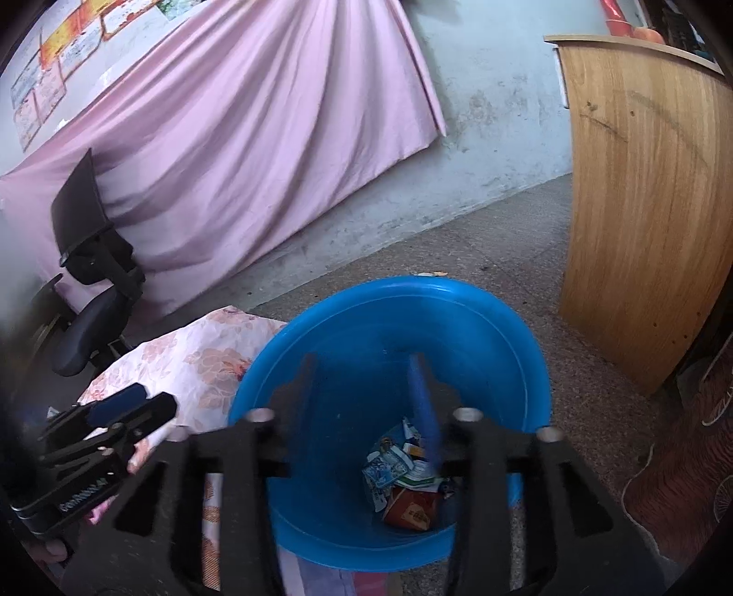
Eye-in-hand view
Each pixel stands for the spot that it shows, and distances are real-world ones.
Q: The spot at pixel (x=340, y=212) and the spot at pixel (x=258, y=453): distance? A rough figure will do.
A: 109 cm
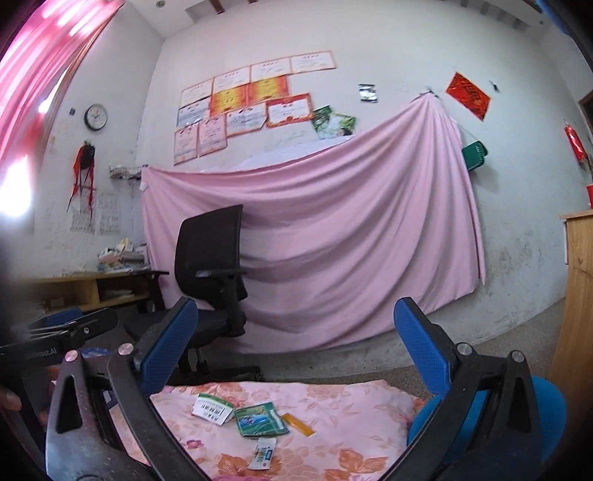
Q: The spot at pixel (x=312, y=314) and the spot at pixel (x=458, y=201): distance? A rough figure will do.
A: 95 cm
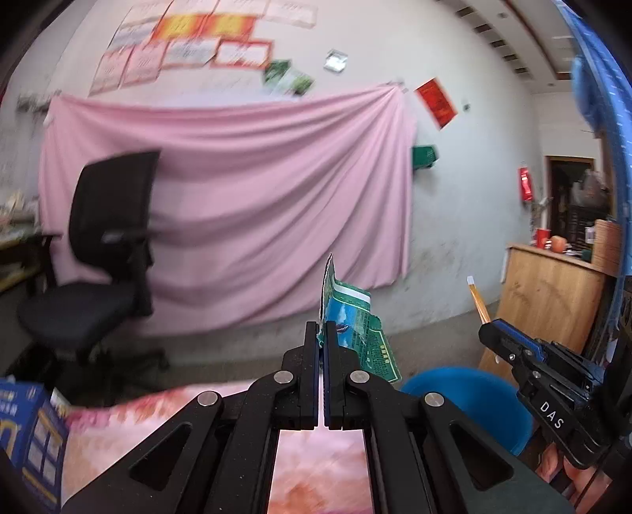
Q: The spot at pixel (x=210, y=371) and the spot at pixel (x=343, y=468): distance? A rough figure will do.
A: 103 cm
